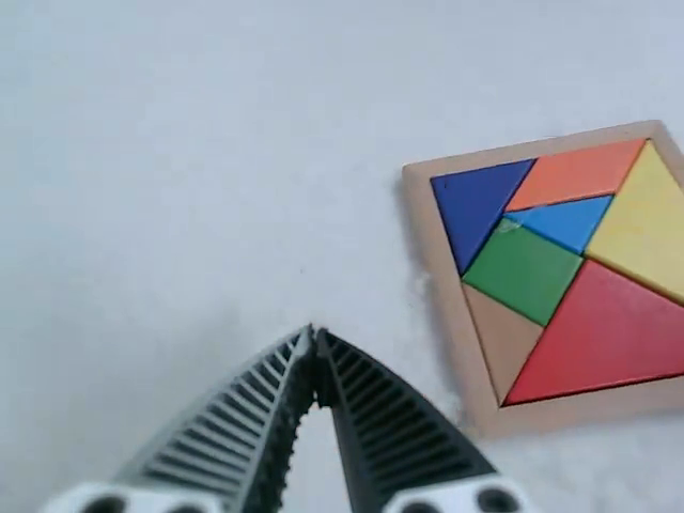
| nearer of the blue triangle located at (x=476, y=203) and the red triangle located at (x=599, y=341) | the red triangle |
